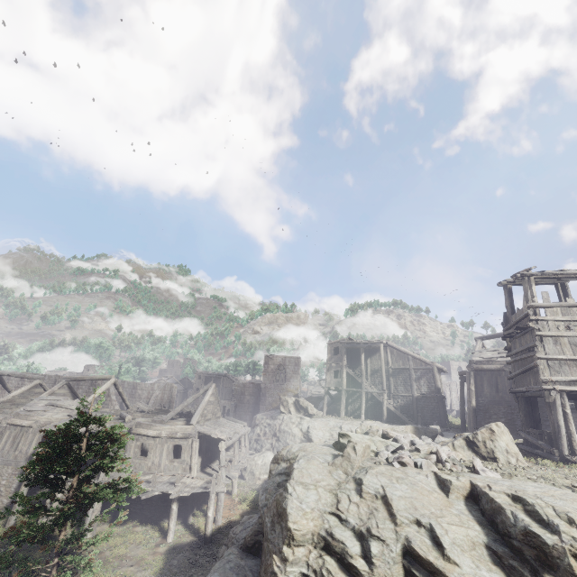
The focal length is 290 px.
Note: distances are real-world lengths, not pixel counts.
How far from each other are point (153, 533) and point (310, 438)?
14.2 m

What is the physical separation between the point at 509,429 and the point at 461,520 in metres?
18.2

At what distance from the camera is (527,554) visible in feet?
19.8

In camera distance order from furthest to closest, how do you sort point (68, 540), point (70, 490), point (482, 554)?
point (70, 490), point (68, 540), point (482, 554)

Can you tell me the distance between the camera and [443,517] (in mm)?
6977

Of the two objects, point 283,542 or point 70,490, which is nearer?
point 283,542

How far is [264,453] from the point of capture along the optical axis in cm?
2805

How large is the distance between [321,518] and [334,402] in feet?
97.3

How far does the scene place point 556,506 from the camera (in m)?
6.33

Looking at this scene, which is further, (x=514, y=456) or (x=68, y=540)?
(x=514, y=456)

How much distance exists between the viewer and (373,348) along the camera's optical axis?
33438mm

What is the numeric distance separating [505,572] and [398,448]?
470 cm

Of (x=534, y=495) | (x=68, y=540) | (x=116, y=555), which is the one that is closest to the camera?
(x=534, y=495)

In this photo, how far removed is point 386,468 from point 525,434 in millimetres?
10400

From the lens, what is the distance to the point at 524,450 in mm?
14102

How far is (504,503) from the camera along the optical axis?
6.75 metres

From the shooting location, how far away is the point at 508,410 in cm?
2070

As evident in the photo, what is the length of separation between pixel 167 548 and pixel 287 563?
43.5 feet

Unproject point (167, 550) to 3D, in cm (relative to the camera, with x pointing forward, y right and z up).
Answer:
(1566, -658, -1422)

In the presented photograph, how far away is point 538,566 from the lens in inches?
229

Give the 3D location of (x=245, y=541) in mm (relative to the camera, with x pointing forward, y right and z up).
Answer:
(10102, -1499, -8855)

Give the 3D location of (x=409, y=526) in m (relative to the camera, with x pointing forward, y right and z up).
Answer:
(6.91, 2.91, -5.69)

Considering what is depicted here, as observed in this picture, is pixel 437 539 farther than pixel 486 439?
No
